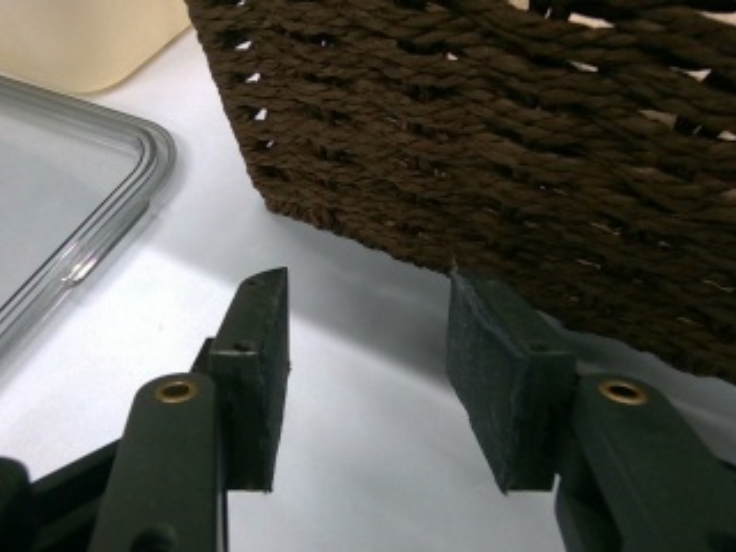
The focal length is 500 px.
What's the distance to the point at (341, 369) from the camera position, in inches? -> around 5.5 in
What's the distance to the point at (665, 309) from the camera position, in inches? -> around 4.8 in
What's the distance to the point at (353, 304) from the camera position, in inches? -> around 6.0 in
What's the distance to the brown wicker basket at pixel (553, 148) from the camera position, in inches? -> around 4.2 in
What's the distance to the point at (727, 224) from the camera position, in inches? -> around 4.0 in
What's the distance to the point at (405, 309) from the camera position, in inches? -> around 5.9 in
